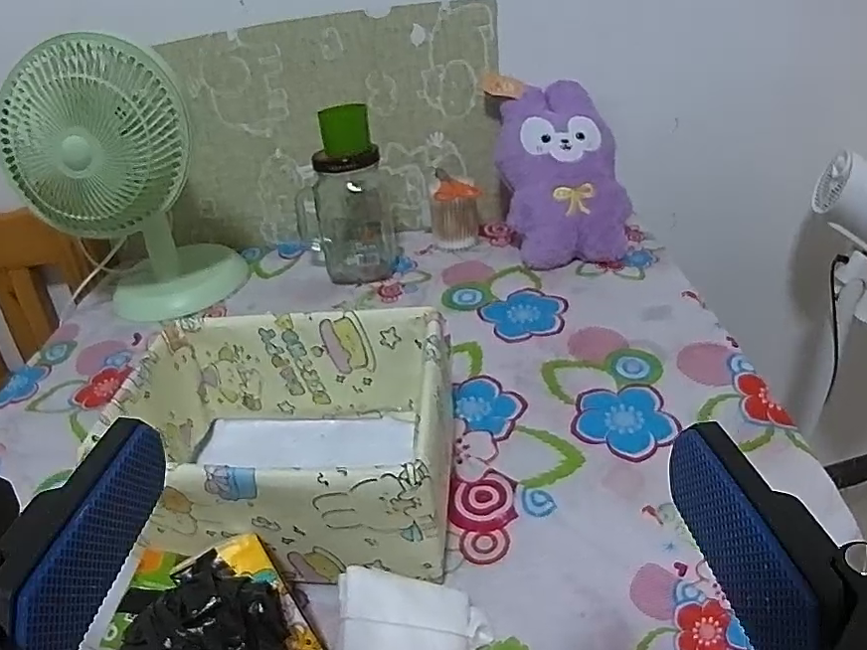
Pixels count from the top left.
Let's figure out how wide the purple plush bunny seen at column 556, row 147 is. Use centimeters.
Approx. 12 cm
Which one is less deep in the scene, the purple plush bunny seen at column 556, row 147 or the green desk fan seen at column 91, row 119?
The green desk fan
